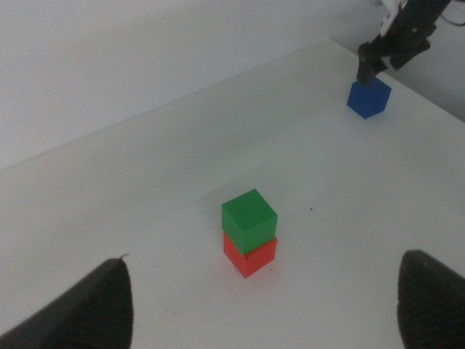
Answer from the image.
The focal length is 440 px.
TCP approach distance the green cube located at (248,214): 36.7 centimetres
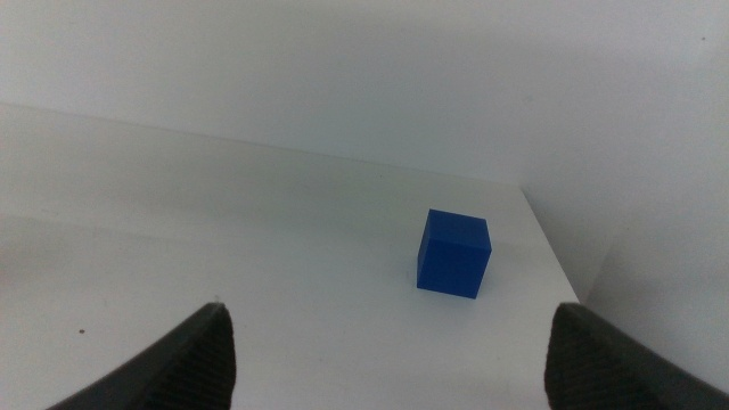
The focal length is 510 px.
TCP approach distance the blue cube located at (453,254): 26.2 centimetres
